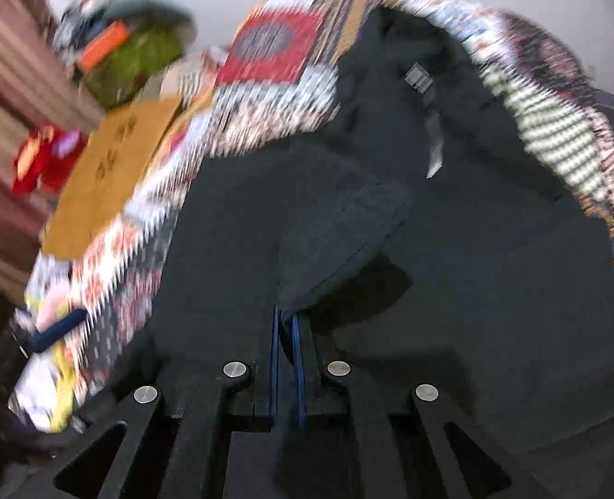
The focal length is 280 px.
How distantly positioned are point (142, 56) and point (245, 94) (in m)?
1.190

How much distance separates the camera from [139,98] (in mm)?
797

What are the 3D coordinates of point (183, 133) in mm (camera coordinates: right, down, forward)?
(-212, -202, 429)

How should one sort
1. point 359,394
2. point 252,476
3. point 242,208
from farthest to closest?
1. point 242,208
2. point 252,476
3. point 359,394

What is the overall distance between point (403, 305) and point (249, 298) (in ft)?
0.404

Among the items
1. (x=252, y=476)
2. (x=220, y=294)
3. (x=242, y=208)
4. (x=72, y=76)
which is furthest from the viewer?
(x=72, y=76)

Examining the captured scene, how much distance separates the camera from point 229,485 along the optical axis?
152mm

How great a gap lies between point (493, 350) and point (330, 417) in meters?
0.181

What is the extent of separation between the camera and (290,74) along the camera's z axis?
14.70 inches

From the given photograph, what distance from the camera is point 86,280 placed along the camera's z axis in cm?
28.5

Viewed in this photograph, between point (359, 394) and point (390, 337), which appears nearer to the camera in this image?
point (359, 394)

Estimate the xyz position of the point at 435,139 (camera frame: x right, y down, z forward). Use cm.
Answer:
(12.5, -10.3, 23.6)

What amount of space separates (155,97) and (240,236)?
86.2 centimetres

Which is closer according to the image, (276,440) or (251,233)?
(276,440)

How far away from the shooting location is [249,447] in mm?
167

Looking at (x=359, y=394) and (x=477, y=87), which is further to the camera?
(x=477, y=87)

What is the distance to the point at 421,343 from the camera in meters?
0.194

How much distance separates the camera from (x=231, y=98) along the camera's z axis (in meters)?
0.396

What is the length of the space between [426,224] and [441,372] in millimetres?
121

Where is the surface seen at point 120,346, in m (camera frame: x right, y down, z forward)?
(-0.203, 0.110, 0.250)

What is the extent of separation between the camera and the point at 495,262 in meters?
0.204

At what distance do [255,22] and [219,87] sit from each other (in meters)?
0.167

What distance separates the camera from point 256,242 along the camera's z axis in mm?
248
